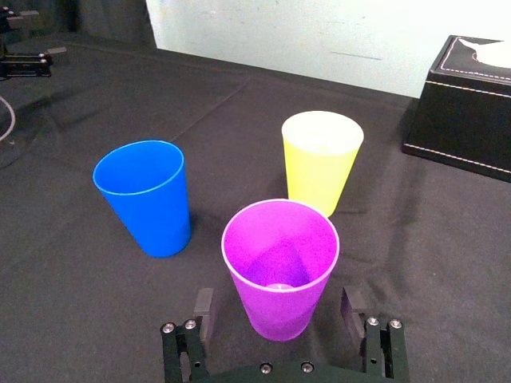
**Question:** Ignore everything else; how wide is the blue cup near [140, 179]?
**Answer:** Approximately 5.7 cm.

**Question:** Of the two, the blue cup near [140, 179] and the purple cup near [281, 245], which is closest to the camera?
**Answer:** The purple cup.

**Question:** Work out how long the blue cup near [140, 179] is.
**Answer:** Approximately 9.2 cm.

